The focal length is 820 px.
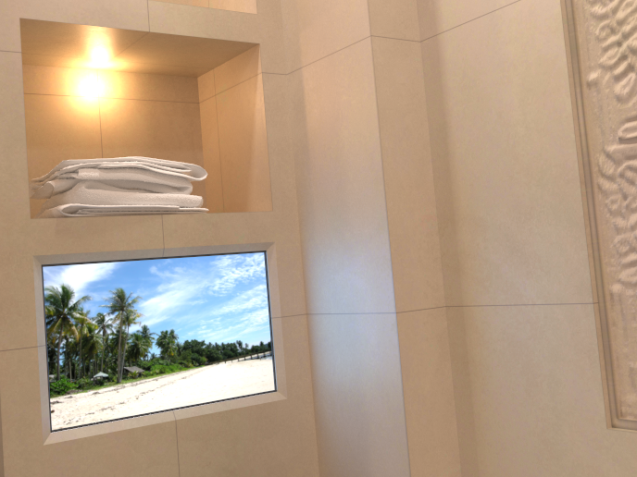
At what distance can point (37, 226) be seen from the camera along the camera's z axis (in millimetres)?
1798

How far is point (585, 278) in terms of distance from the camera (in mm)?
1593

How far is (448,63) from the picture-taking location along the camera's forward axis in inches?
74.1

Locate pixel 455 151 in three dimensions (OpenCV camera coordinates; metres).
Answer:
(0.32, -0.20, 1.88)

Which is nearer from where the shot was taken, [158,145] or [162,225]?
[162,225]

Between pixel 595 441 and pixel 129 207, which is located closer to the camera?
pixel 595 441

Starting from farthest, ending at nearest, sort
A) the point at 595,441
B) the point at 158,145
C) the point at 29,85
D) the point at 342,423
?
the point at 158,145, the point at 29,85, the point at 342,423, the point at 595,441

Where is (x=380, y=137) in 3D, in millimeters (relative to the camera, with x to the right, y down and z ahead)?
(141, -232, 1867)

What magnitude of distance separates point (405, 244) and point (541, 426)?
1.61 feet

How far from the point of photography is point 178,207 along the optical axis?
6.51 feet

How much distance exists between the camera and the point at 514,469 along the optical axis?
178 cm

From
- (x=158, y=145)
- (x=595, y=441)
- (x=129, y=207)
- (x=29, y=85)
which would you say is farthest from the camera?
(x=158, y=145)

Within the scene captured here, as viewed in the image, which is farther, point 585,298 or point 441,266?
point 441,266

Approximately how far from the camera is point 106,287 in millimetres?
1890

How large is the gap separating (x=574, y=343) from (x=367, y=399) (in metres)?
0.54

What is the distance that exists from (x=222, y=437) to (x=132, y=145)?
2.83 ft

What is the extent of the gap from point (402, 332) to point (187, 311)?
1.72 feet

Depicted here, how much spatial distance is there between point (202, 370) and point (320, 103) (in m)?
0.72

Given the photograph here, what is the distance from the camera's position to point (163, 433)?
6.30 feet

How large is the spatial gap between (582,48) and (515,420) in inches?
31.2

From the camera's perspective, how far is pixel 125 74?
233cm

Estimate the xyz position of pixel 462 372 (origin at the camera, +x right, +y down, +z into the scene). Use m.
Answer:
(0.33, 0.31, 1.90)

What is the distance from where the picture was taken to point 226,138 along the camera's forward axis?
7.62 feet
